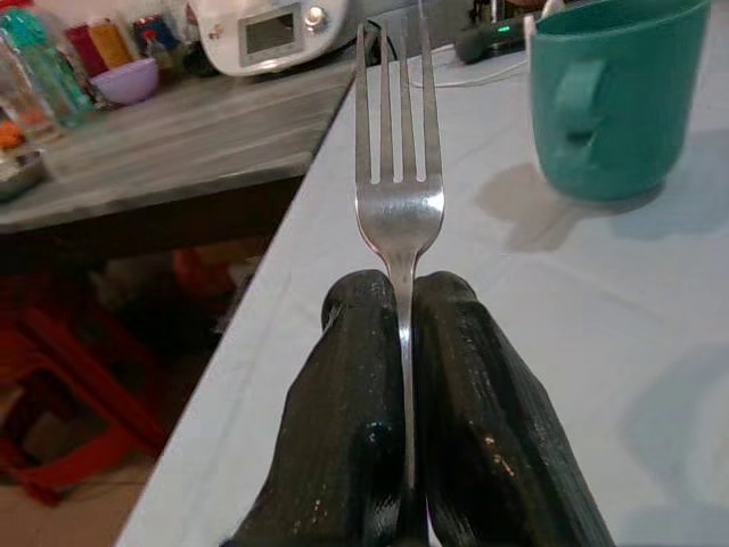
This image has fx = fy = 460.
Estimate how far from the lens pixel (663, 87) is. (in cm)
roughly 20.8 centimeters
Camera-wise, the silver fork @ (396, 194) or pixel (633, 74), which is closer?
the silver fork @ (396, 194)
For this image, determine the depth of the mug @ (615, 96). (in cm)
roughly 20.7 centimeters
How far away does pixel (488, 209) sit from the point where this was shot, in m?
roughly 0.283 meters
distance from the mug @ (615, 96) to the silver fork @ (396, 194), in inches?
roughly 5.9 inches
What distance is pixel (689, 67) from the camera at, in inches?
roughly 8.2 inches
